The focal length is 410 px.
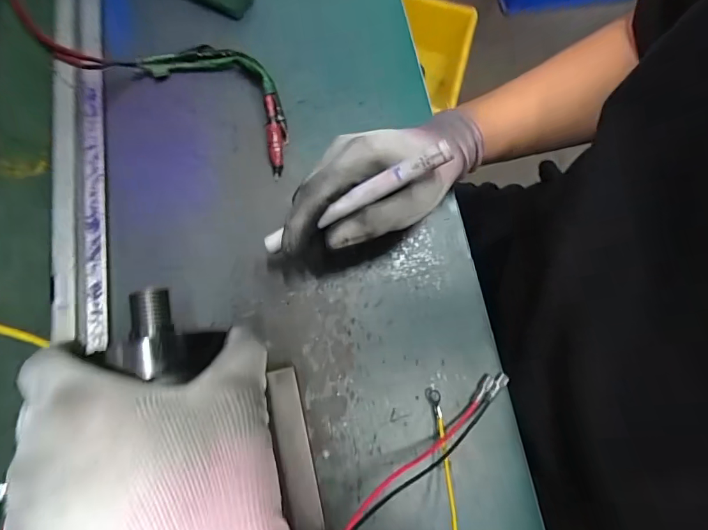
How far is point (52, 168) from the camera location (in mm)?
334

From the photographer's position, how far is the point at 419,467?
29.3 centimetres

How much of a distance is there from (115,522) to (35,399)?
6.6 centimetres

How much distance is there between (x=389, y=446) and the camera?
320 millimetres

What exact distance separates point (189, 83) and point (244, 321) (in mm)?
232

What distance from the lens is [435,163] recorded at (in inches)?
10.68

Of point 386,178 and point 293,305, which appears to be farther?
point 293,305

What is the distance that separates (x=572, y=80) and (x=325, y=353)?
298 mm

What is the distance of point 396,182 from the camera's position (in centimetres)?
27.6

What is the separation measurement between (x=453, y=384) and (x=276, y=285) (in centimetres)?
16.1

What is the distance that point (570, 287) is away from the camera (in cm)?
36.5

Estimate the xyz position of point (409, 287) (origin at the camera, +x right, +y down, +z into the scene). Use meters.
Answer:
(0.045, 0.018, 0.349)

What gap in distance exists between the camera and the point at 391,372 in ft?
1.086

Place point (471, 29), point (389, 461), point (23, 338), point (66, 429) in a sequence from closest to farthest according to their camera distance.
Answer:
point (66, 429)
point (23, 338)
point (389, 461)
point (471, 29)

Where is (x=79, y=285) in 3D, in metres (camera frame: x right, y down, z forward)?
(-0.222, 0.017, 0.317)

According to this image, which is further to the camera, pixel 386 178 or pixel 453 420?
pixel 453 420

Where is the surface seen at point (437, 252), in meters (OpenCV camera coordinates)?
(0.070, -0.011, 0.358)

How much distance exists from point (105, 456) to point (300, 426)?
0.159 meters

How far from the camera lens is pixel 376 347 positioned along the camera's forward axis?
0.333 m

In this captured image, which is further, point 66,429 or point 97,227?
point 97,227

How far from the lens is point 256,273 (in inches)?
13.36

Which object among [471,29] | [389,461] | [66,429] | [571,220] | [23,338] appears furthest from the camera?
[471,29]

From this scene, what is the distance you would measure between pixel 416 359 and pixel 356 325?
54mm
